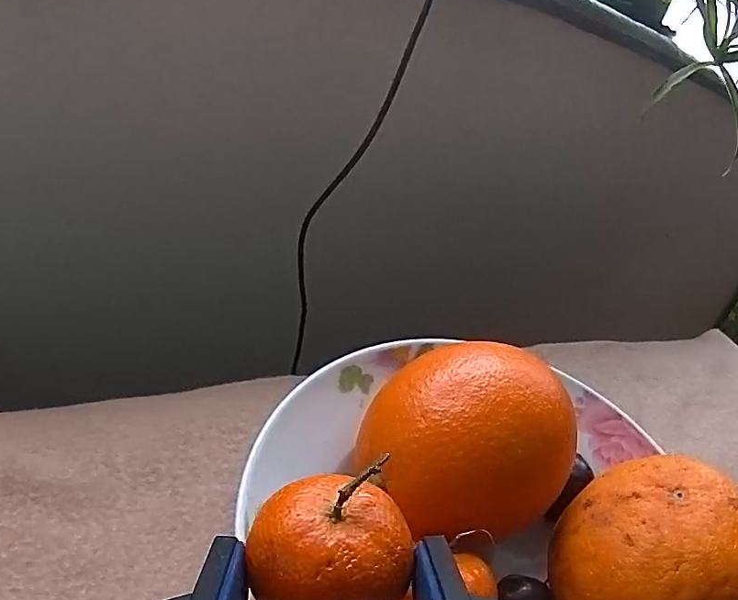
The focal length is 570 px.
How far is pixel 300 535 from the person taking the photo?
0.10 m

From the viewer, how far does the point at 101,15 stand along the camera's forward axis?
226 millimetres

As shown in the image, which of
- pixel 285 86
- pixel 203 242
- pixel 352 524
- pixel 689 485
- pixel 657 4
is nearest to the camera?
pixel 352 524

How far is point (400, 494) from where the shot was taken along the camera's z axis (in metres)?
0.15

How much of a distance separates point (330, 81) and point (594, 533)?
0.851ft

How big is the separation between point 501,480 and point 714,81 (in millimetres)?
468

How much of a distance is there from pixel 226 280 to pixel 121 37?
6.47 inches

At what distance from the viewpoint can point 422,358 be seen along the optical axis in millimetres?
171

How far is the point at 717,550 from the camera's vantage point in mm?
122

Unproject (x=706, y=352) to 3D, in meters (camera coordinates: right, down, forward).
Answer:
(0.251, 0.028, 0.366)

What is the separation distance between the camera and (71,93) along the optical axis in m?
0.24

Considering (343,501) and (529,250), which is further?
(529,250)

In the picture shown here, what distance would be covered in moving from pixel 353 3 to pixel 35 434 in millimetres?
260

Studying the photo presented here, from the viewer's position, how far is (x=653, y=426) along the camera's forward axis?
27.3 cm

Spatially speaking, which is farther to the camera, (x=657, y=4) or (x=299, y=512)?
(x=657, y=4)

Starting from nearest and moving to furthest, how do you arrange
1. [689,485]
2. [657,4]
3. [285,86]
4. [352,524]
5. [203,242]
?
[352,524]
[689,485]
[285,86]
[203,242]
[657,4]

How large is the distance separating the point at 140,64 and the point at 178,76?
21 mm

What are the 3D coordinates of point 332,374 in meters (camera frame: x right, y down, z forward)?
(-0.012, 0.025, 0.191)

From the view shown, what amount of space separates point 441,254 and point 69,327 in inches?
10.31

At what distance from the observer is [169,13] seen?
24.1cm

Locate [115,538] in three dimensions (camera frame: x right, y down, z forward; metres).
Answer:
(-0.079, 0.072, 0.150)

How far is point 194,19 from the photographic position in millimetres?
248

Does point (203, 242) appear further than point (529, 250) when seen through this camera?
No
